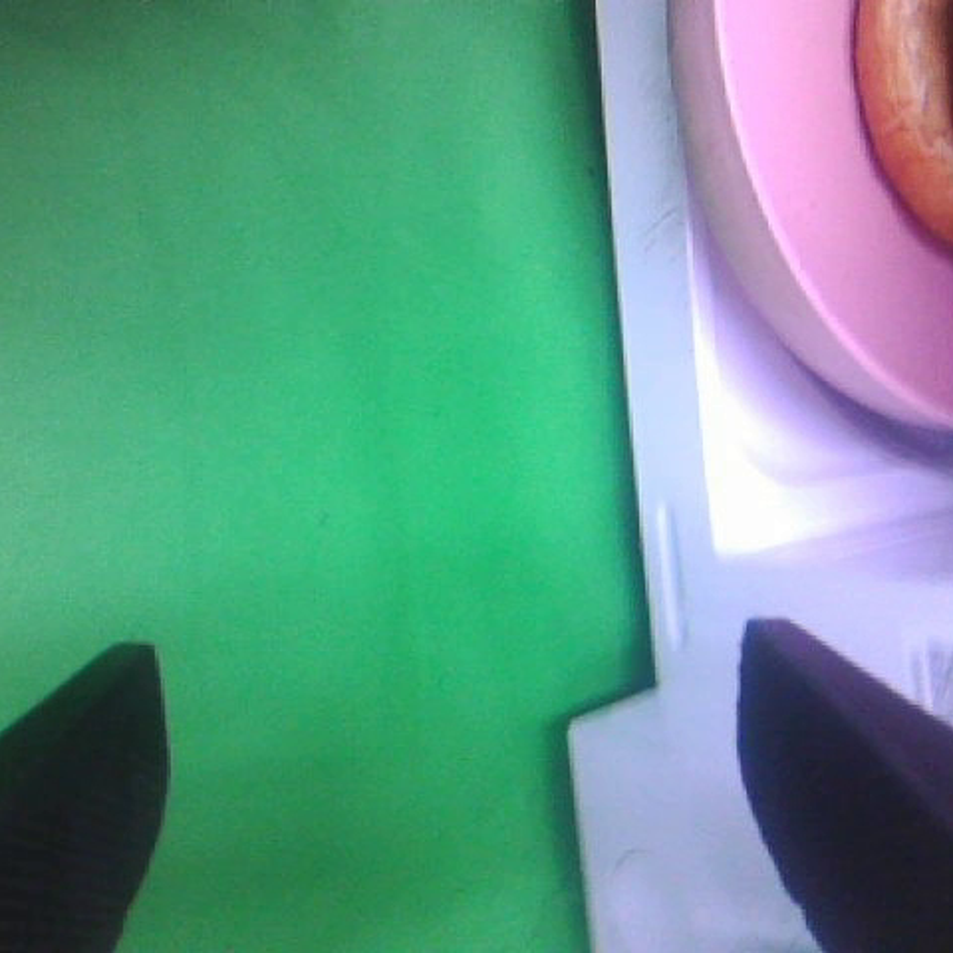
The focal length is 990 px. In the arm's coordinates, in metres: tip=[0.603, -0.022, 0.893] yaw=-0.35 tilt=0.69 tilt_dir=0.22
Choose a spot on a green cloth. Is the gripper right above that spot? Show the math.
Green cloth: pixel (213, 352)
Going straight down, the gripper lands at: (103, 566)
Gap right in the image ≈ 0.025 m
Gap up in the image ≈ 0.050 m
Image right, in the arm's axes = (cos(yaw), sin(yaw)) = (cos(-0.35), sin(-0.35)) = (0.939, -0.343)
Image up, in the arm's axes = (-sin(yaw), cos(yaw)) = (0.343, 0.939)
Move = gap right · image right + gap up · image up = 0.025 · (0.939, -0.343) + 0.050 · (0.343, 0.939) = (0.041, 0.038) m
Goal = tip + move = (0.603, -0.022) + (0.041, 0.038) = (0.644, 0.016) m
Length of the move = √(0.041² + 0.038²) = 0.056 m
Lined up (within 0.02 m)? 0.056 ≥ 0.02, so no
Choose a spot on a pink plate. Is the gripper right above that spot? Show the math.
Pink plate: pixel (950, 338)
Going straight down, the gripper lands at: (103, 566)
Gap right in the image ≈ 0.214 m
Gap up in the image ≈ 0.059 m
Image right, in the arm's axes = (cos(yaw), sin(yaw)) = (cos(-0.35), sin(-0.35)) = (0.939, -0.343)
Image up, in the arm's axes = (-sin(yaw), cos(yaw)) = (0.343, 0.939)
Move = gap right · image right + gap up · image up = 0.214 · (0.939, -0.343) + 0.059 · (0.343, 0.939) = (0.221, -0.018) m
Goal = tip + move = (0.603, -0.022) + (0.221, -0.018) = (0.824, -0.040) m
Length of the move = √(0.221² + (-0.018)²) = 0.222 m
Lined up (within 0.02 m)? 0.222 ≥ 0.02, so no
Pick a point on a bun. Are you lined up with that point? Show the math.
Bun: pixel (906, 38)
Going straight down, the gripper lands at: (103, 566)
Gap right in the image ≈ 0.181 m
Gap up in the image ≈ 0.135 m
Image right, in the arm's axes = (cos(yaw), sin(yaw)) = (cos(-0.35), sin(-0.35)) = (0.939, -0.343)
Image up, in the arm's axes = (-sin(yaw), cos(yaw)) = (0.343, 0.939)
Move = gap right · image right + gap up · image up = 0.181 · (0.939, -0.343) + 0.135 · (0.343, 0.939) = (0.216, 0.065) m
Goal = tip + move = (0.603, -0.022) + (0.216, 0.065) = (0.819, 0.043) m
Length of the move = √(0.216² + 0.065²) = 0.226 m
Lined up (within 0.02 m)? 0.226 ≥ 0.02, so no
